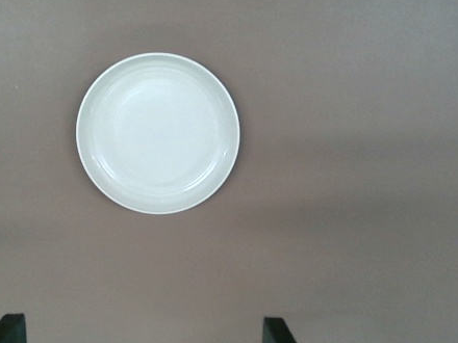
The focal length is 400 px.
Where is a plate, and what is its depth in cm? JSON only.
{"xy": [158, 120], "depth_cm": 50.5}
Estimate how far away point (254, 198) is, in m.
0.53
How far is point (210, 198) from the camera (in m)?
0.53
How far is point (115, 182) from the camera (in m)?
0.52
